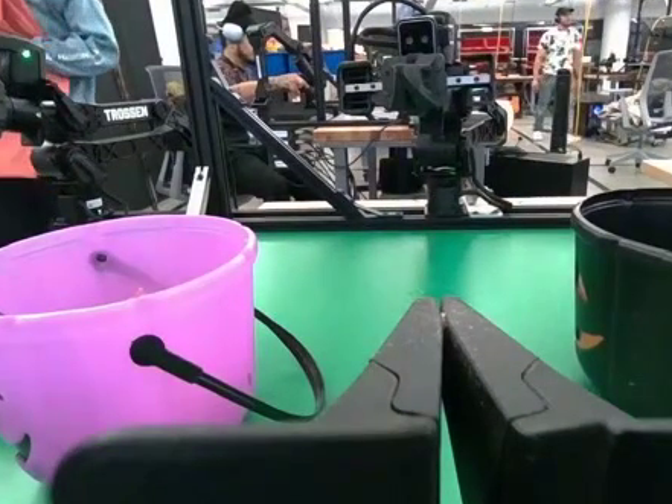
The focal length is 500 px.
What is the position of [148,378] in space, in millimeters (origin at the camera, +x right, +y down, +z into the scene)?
(-96, 66, 268)

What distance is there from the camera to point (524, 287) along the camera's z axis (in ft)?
1.755

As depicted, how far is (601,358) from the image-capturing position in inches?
12.51

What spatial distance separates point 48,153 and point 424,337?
860 millimetres

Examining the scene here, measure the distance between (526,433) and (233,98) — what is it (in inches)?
29.70

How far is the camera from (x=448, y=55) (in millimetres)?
574

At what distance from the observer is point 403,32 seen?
22.78 inches

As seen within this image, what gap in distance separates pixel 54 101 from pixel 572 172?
240.0cm

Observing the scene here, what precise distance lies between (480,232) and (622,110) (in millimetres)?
4635

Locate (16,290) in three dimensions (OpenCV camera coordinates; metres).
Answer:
(-0.205, 0.024, 0.341)

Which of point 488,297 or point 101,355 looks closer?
point 101,355

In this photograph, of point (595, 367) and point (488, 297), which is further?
point (488, 297)

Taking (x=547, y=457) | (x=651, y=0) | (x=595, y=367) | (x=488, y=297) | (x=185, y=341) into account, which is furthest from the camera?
(x=651, y=0)

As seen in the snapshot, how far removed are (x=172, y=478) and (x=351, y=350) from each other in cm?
40.8

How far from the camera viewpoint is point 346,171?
2.166 meters

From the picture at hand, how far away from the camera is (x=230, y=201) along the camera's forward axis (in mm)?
827

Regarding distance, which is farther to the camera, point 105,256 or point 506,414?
point 105,256

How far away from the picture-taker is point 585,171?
2559mm

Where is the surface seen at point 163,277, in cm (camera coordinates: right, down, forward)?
(-13.4, 2.0, 40.4)

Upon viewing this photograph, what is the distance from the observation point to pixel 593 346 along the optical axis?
1.064 feet

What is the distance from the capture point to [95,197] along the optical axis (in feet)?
2.849

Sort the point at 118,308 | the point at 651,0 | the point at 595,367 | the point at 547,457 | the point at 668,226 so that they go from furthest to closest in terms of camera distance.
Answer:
the point at 651,0
the point at 668,226
the point at 595,367
the point at 118,308
the point at 547,457
